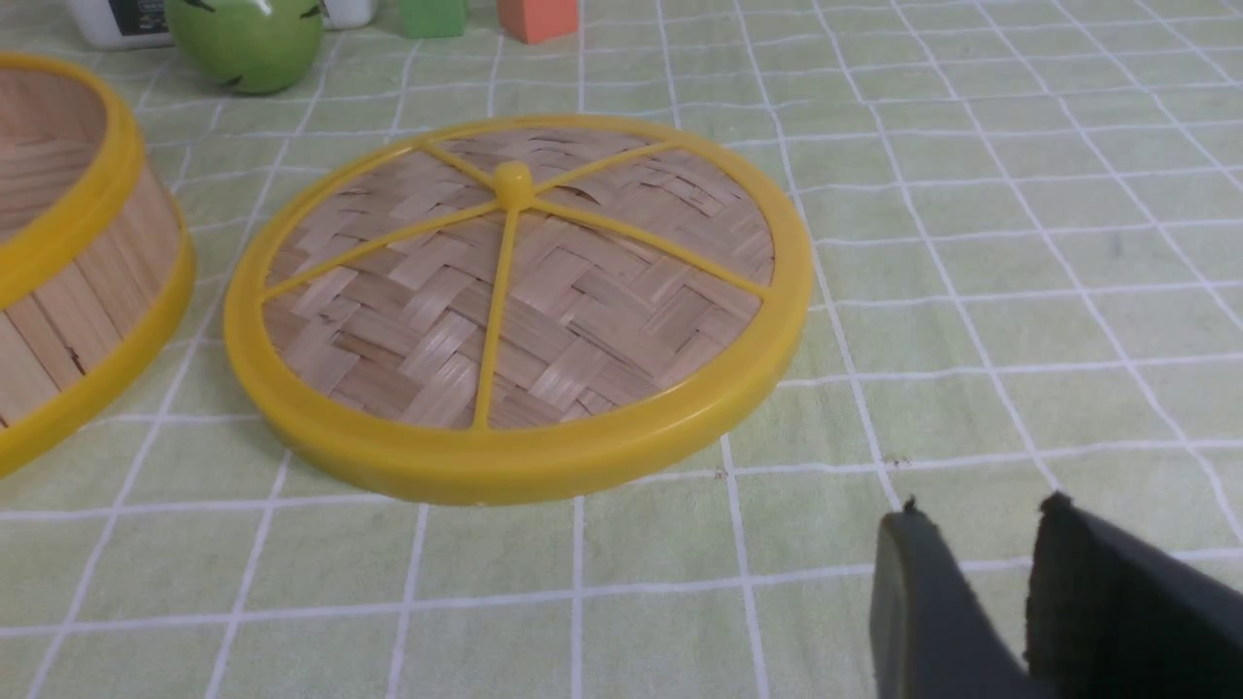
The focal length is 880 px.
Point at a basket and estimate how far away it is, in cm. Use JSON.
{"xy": [516, 304], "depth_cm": 30.1}
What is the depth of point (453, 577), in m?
0.258
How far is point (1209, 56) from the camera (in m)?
0.483
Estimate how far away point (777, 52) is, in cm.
50.3
